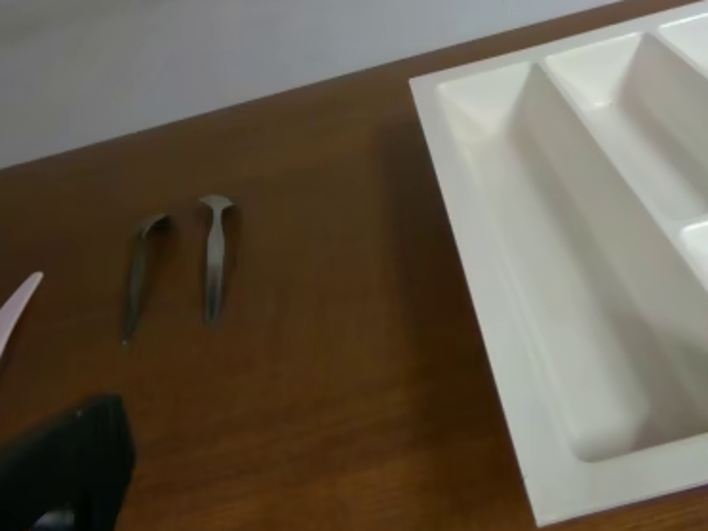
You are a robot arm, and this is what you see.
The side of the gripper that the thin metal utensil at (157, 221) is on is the left.
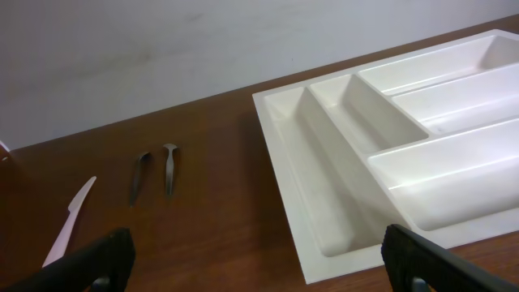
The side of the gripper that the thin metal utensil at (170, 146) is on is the left.
